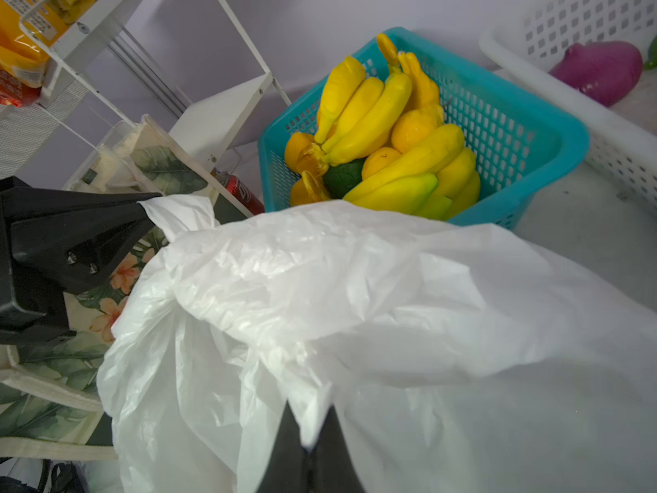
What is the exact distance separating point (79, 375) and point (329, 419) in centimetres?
27.6

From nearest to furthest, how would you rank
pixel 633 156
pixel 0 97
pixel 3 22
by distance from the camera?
1. pixel 633 156
2. pixel 3 22
3. pixel 0 97

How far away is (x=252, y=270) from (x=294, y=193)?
0.267 meters

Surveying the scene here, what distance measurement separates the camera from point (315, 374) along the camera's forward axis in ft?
0.277

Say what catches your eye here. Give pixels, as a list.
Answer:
- plastic bag (387, 320)

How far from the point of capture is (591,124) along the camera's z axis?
0.199 m

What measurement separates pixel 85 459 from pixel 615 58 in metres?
0.579

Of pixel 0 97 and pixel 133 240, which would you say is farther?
pixel 0 97

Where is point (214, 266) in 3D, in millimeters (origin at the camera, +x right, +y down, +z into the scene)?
(-45, 7, 105)

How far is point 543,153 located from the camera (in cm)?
22.4

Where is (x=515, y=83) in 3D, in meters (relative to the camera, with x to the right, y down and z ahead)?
(0.173, -0.143, 0.270)

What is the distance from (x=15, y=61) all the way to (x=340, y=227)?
0.383m

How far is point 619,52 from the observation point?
0.859ft

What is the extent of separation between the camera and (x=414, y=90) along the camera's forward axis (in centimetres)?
33.1

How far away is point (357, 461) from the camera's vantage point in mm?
91

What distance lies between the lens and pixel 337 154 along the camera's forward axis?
30.2 cm

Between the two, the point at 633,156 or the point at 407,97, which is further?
the point at 407,97

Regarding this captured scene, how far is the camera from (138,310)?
0.132m
